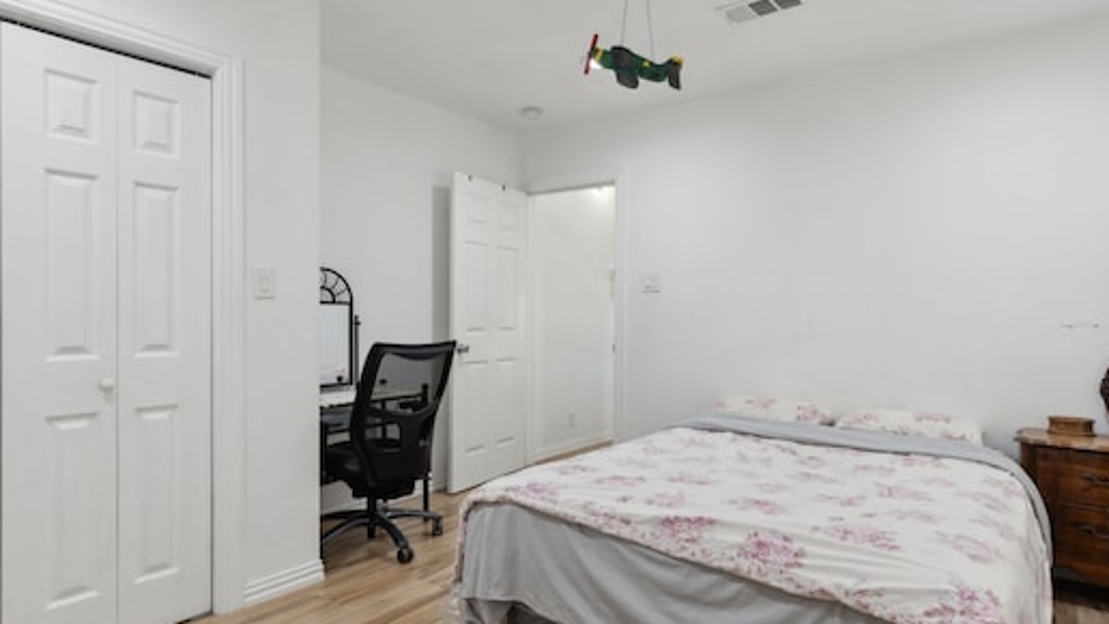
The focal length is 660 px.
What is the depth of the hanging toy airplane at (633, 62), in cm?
228.1
